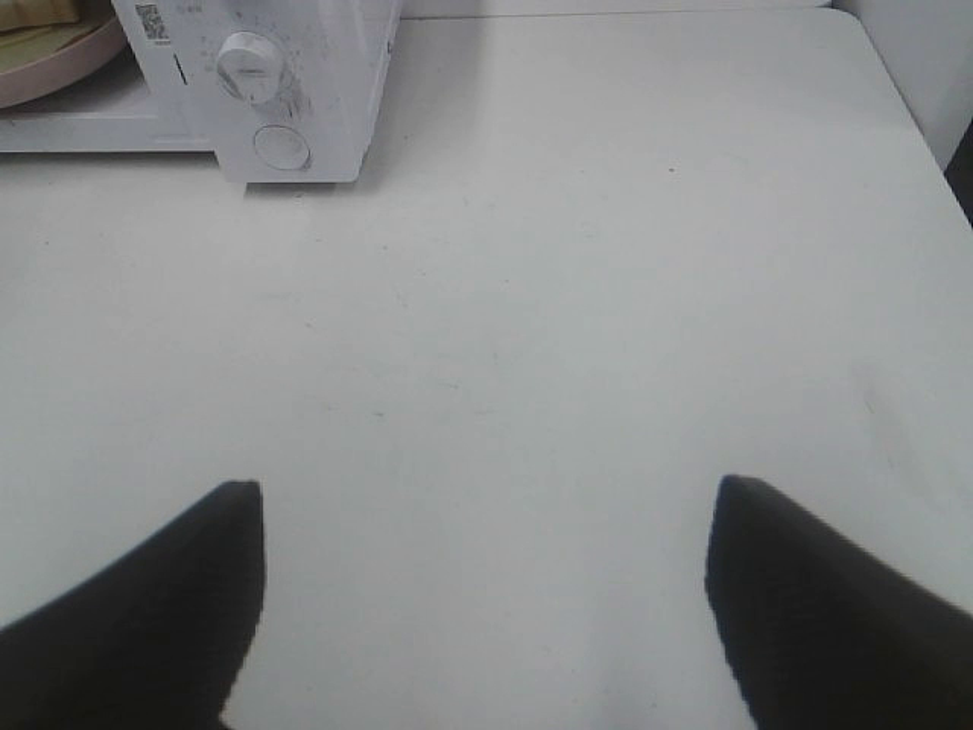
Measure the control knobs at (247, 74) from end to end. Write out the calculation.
True size ≈ 3.9 cm
Opposite edges: (236, 97), (266, 37)
Size in the image = √((266 - 236)² + (97 - 37)²) = 67 px
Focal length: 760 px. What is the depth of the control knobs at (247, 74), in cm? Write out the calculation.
Depth = focal length · true size / size in the image = 760 · 3.9 / 67 = 44.2 cm
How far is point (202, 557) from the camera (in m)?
0.094
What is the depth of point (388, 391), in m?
0.429
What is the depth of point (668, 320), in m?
0.453
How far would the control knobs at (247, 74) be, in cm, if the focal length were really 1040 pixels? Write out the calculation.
Depth = focal length · true size / size in the image = 1040 · 3.9 / 67 = 60.5 cm
